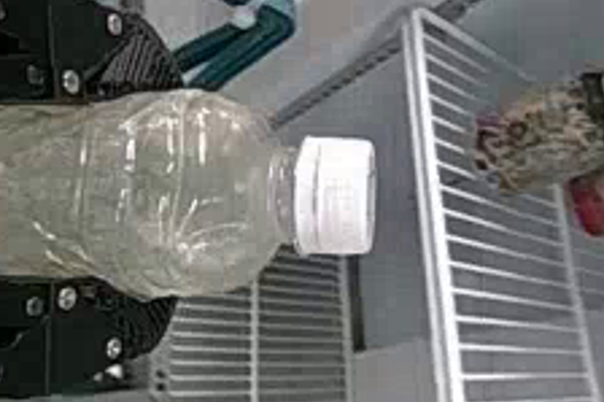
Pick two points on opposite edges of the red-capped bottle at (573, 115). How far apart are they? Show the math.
Physical size ≈ 5.7 cm
Endpoints: (563, 83), (591, 168)
Size in pixels = √((591 − 563)² + (168 − 83)²) = 89 px
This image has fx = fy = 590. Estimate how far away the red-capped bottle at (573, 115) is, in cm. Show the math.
Distance from the camera = focal length × physical size / size in pixels = 590 × 5.7 / 89 = 37.8 cm
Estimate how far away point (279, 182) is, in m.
0.145
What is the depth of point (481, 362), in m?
0.667
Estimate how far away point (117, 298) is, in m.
0.148
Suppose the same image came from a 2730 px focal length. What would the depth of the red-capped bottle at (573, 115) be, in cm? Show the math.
Distance from the camera = focal length × physical size / size in pixels = 2730 × 5.7 / 89 = 174.8 cm
